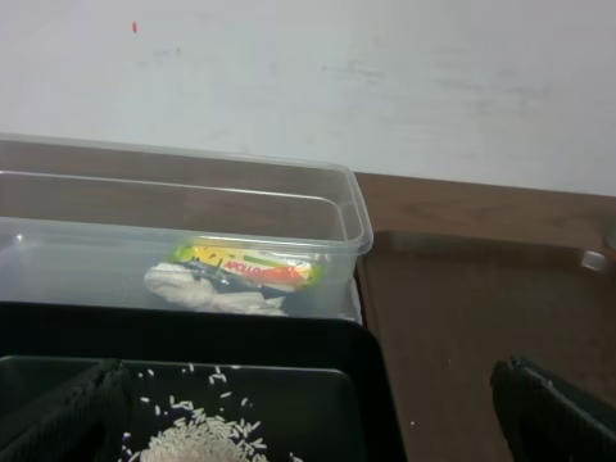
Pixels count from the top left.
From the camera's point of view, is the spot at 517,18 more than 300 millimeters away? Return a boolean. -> true
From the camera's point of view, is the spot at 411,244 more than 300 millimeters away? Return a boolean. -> true
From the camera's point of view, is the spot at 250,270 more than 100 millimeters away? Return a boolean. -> true
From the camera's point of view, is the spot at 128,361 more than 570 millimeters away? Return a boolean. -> false
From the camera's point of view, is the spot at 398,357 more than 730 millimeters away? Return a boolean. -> false
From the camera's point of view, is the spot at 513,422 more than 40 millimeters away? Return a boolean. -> true
